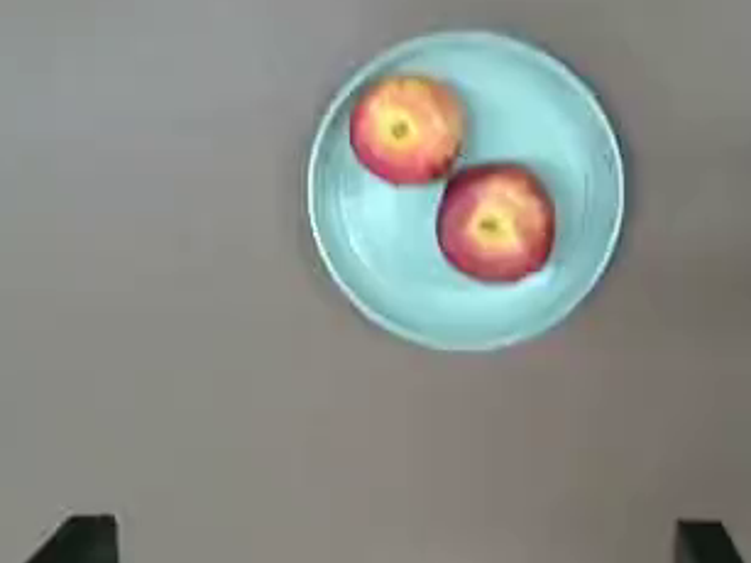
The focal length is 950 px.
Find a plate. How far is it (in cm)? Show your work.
Location: (536, 116)
Edge pixels: (466, 33), (466, 348)
Size in the image = 348 − 33 = 315 px
Physical size ≈ 20.1 cm
Distance from the camera = focal length × physical size ÷ size in the image = 950 × 20.1 ÷ 315 = 60.6 cm
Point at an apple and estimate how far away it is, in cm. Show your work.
Location: (492, 214)
Edge pixels: (496, 165), (496, 282)
Size in the image = 282 − 165 = 117 px
Physical size ≈ 6.9 cm
Distance from the camera = focal length × physical size ÷ size in the image = 950 × 6.9 ÷ 117 = 56.0 cm
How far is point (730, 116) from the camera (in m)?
0.610
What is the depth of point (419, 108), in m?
0.553
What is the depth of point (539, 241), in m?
0.557
